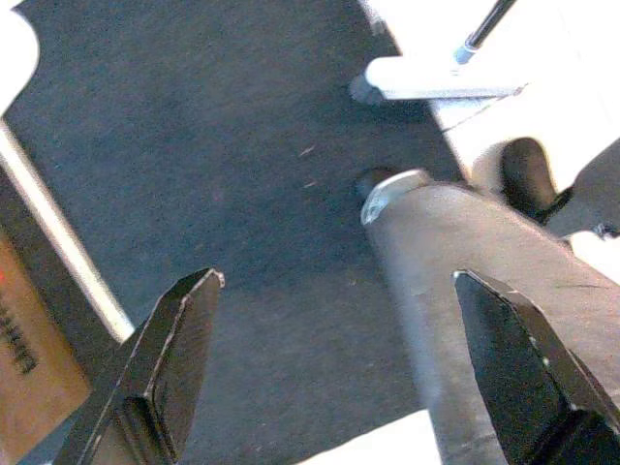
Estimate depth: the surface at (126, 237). 62.0 centimetres.
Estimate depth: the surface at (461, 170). 59.3 centimetres.
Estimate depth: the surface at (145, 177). 60.7 centimetres.
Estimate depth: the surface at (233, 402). 63.9 centimetres.
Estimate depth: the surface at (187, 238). 61.4 centimetres.
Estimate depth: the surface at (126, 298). 63.2 centimetres.
